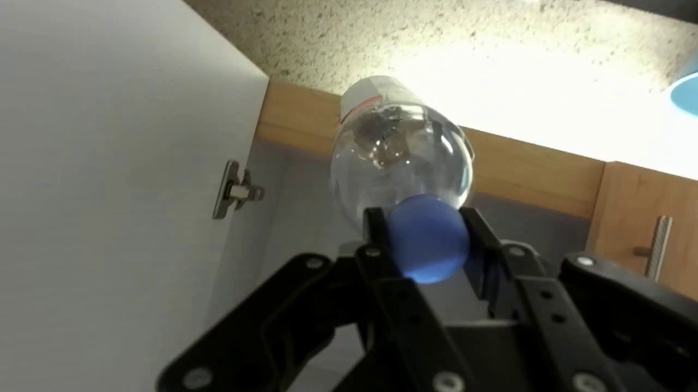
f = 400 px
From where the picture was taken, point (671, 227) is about 40 centimeters away.
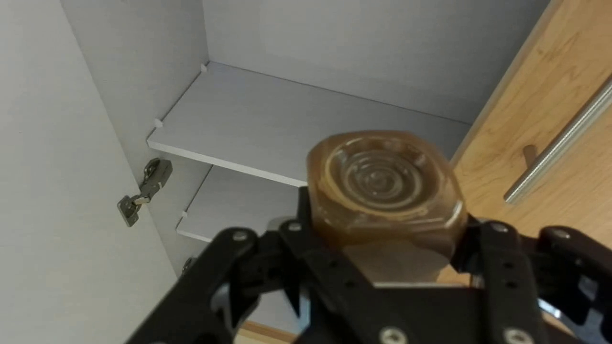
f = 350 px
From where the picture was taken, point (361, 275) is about 9 centimeters away.
